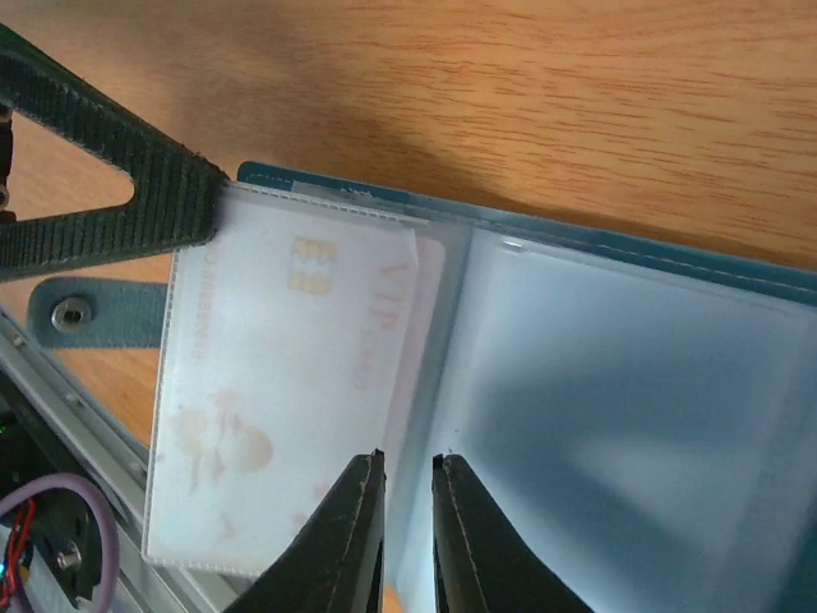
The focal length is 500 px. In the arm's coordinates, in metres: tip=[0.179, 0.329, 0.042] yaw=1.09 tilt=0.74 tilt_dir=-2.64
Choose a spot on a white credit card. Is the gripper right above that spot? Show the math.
White credit card: pixel (290, 307)
Going straight down, the gripper lands at: (465, 449)
Error right in the picture ~ -0.026 m
Error up in the picture ~ 0.031 m
Picture right, in the arm's axes = (cos(yaw), sin(yaw)) = (cos(1.09), sin(1.09)) = (0.462, 0.887)
Picture up, in the arm's axes = (-sin(yaw), cos(yaw)) = (-0.887, 0.462)
Move = error right * picture right + error up * picture up = -0.026 * (0.462, 0.887) + 0.031 * (-0.887, 0.462) = (-0.040, -0.009) m
New position = tip + move = (0.179, 0.329) + (-0.040, -0.009) = (0.139, 0.320) m
Length of the move = sqrt((-0.040)**2 + (-0.009)**2) = 0.041 m
Lined up (within 0.02 m)? 0.041 >= 0.02, so no
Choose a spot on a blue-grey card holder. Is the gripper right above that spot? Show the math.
Blue-grey card holder: pixel (622, 382)
Going straight down, the gripper lands at: (465, 449)
Error right in the picture ~ 0.032 m
Error up in the picture ~ 0.019 m
Picture right, in the arm's axes = (cos(yaw), sin(yaw)) = (cos(1.09), sin(1.09)) = (0.462, 0.887)
Picture up, in the arm's axes = (-sin(yaw), cos(yaw)) = (-0.887, 0.462)
Move = error right * picture right + error up * picture up = 0.032 * (0.462, 0.887) + 0.019 * (-0.887, 0.462) = (-0.002, 0.037) m
New position = tip + move = (0.179, 0.329) + (-0.002, 0.037) = (0.177, 0.366) m
Length of the move = sqrt((-0.002)**2 + 0.037**2) = 0.037 m
Lined up (within 0.02 m)? 0.037 >= 0.02, so no
